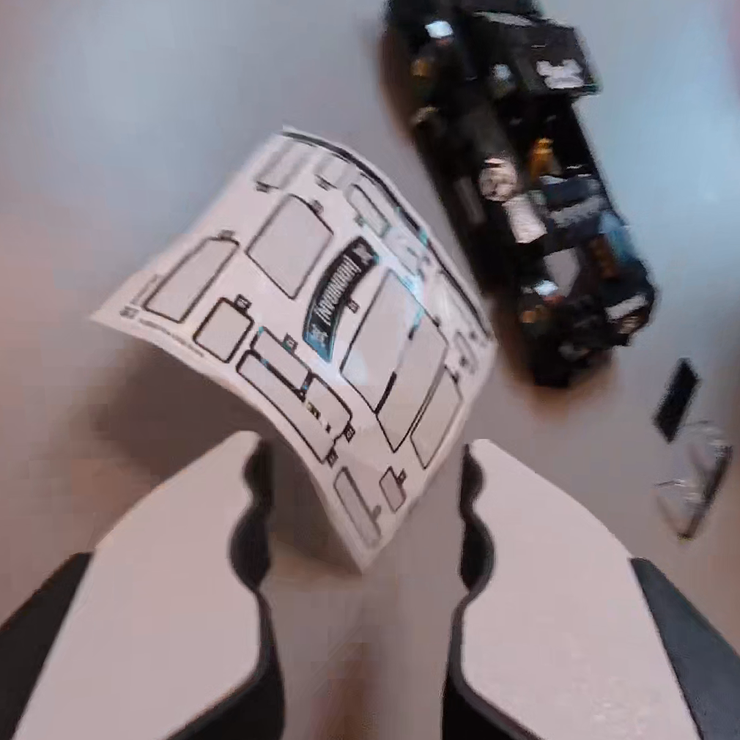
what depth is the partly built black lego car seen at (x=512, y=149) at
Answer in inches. 9.0 in
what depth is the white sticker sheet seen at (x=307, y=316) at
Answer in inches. 6.0 in
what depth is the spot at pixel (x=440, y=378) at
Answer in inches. 7.3 in
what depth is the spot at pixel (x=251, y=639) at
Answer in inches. 2.8 in
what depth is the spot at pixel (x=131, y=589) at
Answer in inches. 3.1 in
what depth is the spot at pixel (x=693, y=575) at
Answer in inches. 10.5 in
